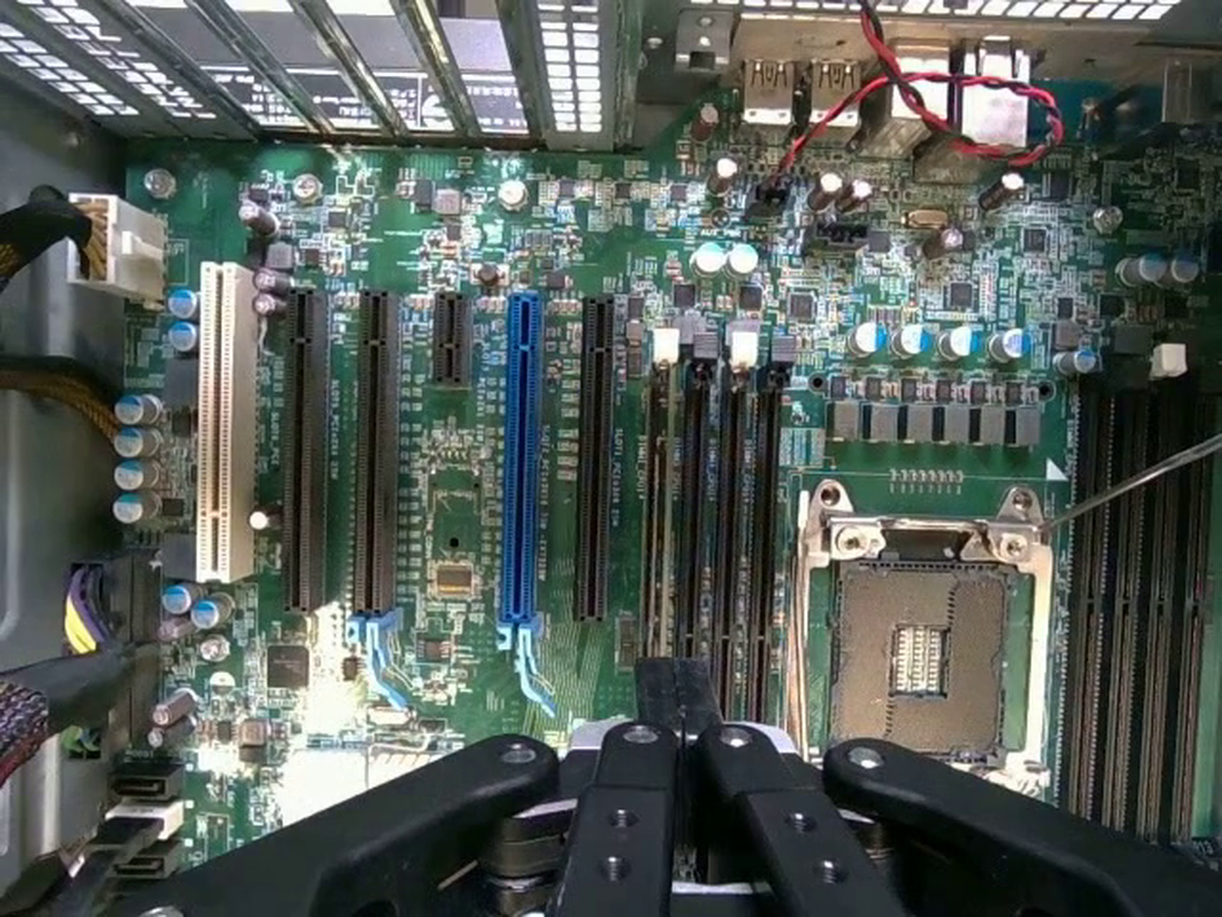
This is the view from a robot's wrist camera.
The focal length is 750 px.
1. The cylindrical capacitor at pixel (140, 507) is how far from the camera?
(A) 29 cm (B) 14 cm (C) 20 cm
C
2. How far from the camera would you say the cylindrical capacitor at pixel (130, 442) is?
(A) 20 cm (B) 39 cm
A
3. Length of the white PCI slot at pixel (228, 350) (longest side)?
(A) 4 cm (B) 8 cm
B
